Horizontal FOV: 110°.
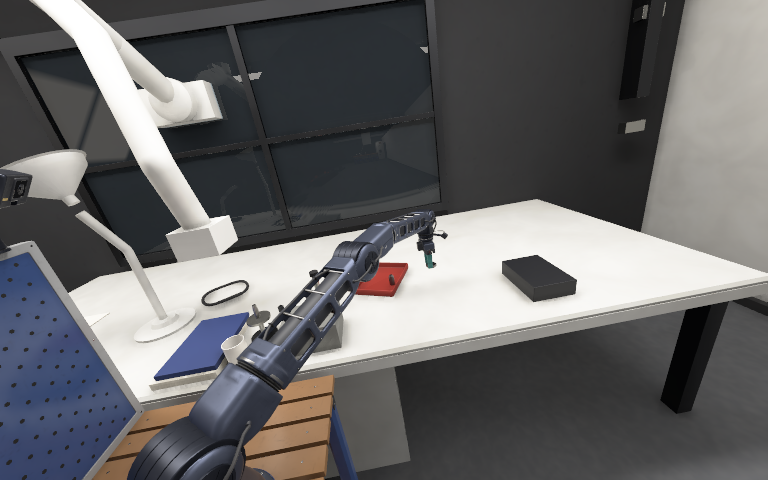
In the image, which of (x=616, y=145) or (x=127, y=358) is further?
(x=616, y=145)

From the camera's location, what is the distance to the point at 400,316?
1163mm

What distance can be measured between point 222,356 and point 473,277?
3.739ft

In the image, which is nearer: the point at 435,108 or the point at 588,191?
the point at 435,108

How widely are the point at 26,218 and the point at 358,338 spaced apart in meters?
2.91

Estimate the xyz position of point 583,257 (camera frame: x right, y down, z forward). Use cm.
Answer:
(101.0, 8.9, 138.1)

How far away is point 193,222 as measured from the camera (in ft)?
3.78

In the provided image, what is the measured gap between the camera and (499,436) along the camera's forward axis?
4.613ft

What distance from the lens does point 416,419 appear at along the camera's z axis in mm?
1555

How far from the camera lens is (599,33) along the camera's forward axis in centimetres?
204.6

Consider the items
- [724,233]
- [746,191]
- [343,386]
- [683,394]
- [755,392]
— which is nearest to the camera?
[343,386]

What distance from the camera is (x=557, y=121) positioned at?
2.24 metres

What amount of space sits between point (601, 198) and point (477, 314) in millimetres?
2258

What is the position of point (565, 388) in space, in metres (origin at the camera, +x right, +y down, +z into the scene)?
(1.059, 0.867, 1.591)

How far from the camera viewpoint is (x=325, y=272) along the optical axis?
74.3cm

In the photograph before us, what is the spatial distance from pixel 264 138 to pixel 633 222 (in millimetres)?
3405

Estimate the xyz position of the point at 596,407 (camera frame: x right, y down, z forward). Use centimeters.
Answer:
(114.3, 90.1, 146.6)

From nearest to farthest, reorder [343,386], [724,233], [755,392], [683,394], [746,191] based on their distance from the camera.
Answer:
[343,386]
[683,394]
[755,392]
[746,191]
[724,233]

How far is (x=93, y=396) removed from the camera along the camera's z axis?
72.0 centimetres

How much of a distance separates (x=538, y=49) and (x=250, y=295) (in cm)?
263.8

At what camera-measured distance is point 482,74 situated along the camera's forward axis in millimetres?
2065

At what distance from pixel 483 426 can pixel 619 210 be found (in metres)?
2.39

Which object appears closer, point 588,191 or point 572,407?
point 572,407
